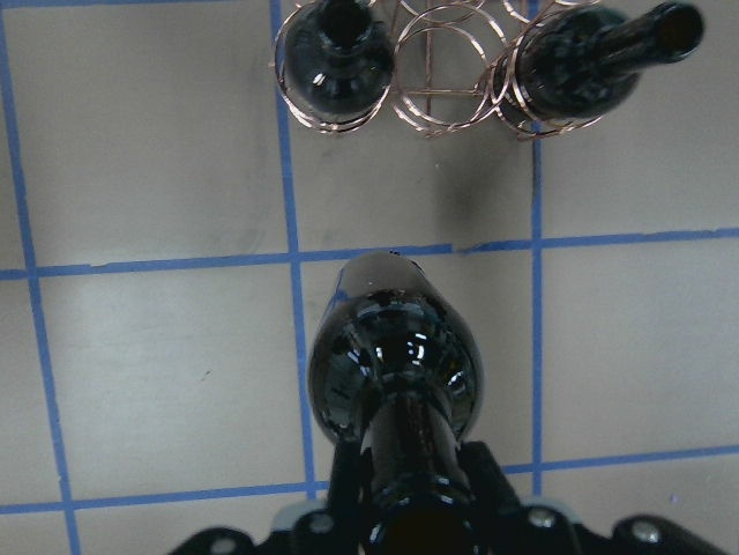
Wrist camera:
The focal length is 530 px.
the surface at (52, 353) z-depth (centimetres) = 50.9
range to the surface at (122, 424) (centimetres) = 52.5
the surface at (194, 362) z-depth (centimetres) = 52.0
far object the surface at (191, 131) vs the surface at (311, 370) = surface at (191, 131)
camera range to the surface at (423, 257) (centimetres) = 51.9
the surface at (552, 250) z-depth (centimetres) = 52.8
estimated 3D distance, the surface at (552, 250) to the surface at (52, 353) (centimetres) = 49.4
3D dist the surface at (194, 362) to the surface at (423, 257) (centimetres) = 24.5
